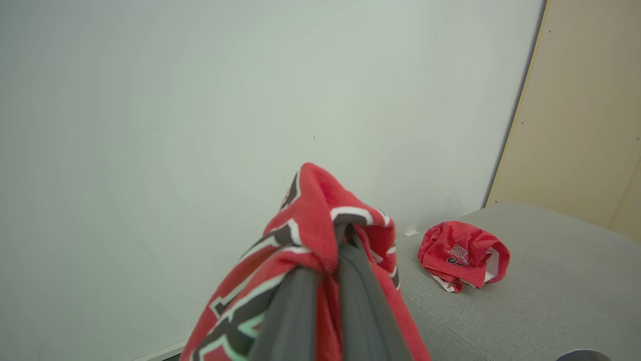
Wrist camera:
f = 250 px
| distance to the spot at pixel (93, 292) minus distance to the spot at pixel (72, 178) | 6.8 centimeters |
| camera-to-red garment @ (463, 255) distance | 50.2 centimeters |
| depth of the spot at pixel (266, 143) | 58.6 centimeters |
| straight-line distance the red garment @ (463, 255) to the spot at pixel (266, 143) | 50.4 centimeters |
